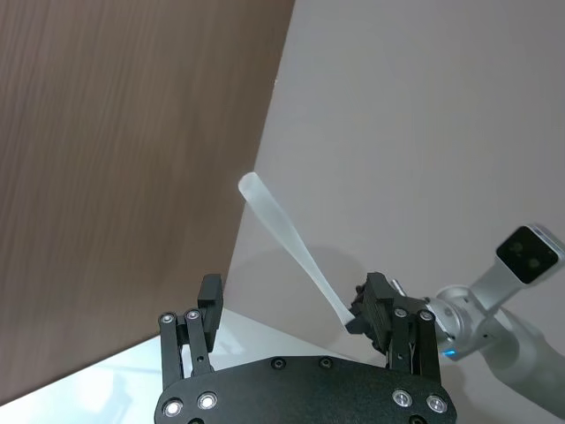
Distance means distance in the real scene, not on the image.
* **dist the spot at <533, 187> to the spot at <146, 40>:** 0.76 meters.
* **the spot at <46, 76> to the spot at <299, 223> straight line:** 0.60 meters.
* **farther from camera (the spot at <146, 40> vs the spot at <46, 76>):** The spot at <146, 40>.
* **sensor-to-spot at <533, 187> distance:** 0.70 meters.
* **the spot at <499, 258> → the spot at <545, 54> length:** 0.59 meters.
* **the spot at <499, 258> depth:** 0.34 meters.
